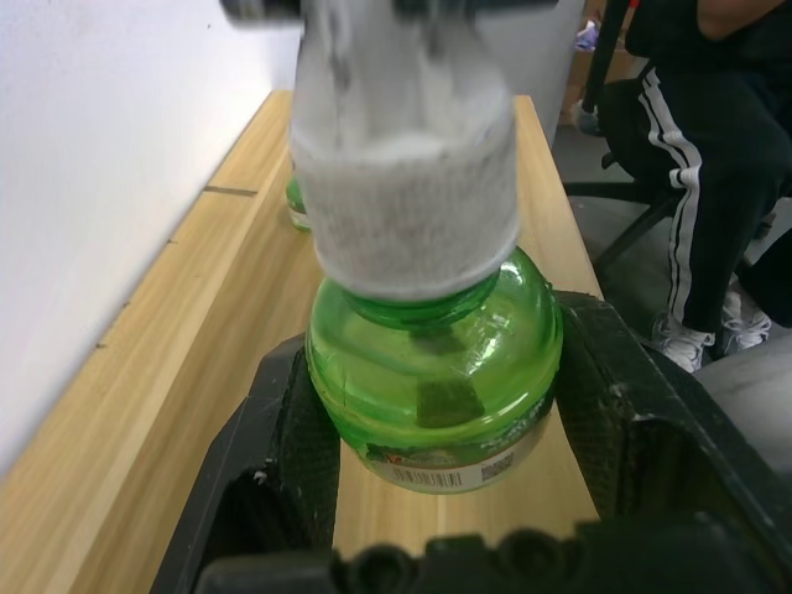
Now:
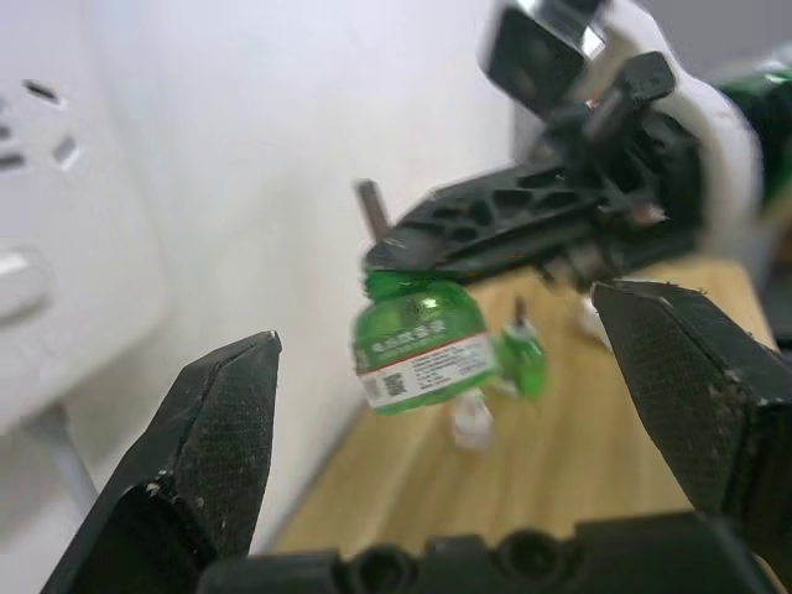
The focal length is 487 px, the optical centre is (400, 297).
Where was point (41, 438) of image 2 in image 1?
out of view
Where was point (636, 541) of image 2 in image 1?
on the gripper
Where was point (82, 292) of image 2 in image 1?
out of view
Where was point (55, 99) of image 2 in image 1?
out of view
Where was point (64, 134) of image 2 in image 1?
out of view
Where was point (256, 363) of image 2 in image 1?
on the gripper
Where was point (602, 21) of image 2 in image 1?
out of view
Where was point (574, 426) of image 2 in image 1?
hidden
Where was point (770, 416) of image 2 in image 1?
on the gripper
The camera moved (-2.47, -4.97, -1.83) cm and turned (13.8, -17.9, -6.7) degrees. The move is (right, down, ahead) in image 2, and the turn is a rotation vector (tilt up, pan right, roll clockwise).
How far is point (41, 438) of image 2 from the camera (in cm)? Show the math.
Same point in image 1: out of view, so can't triangulate
Estimated depth ≈ 14.7 cm
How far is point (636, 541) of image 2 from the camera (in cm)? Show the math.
Same point in image 1: it moves with the camera, so can't triangulate
Estimated depth ≈ 5.1 cm
